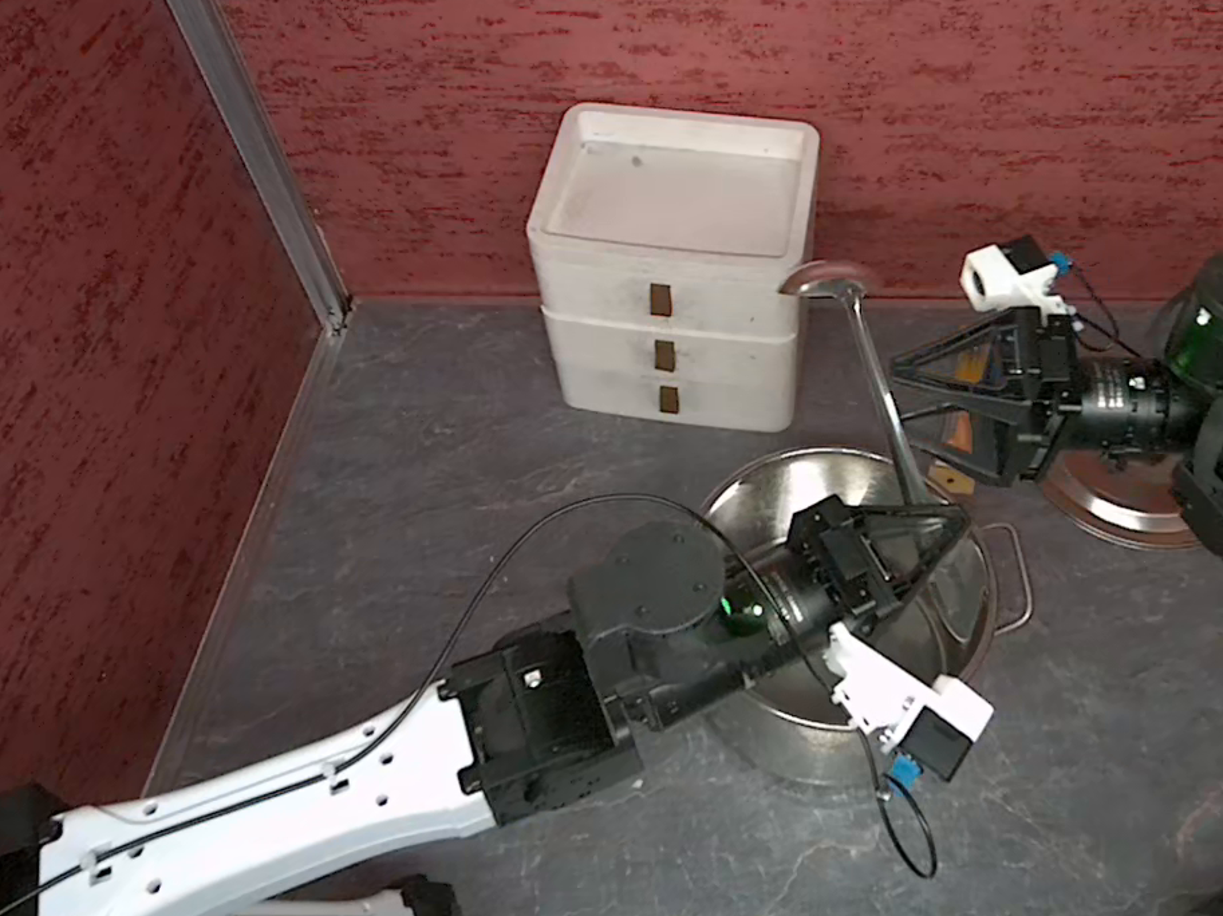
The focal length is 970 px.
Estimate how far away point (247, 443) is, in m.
1.080
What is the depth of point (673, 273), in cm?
93.4
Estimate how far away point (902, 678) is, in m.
0.492
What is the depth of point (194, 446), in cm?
96.7
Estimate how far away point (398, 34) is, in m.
0.985
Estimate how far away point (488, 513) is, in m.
1.040
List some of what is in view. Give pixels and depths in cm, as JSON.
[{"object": "white three-drawer organizer", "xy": [666, 248], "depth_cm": 94.3}]
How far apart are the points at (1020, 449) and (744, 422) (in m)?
0.581
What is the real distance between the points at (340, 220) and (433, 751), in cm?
88.9
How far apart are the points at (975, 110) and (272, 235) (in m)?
0.820
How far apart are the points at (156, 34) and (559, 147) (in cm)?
38.5
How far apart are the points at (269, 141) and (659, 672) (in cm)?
88.2
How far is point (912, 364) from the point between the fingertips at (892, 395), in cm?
3.7
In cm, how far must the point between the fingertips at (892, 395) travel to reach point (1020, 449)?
8.0
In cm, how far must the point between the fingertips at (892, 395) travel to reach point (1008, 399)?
8.0
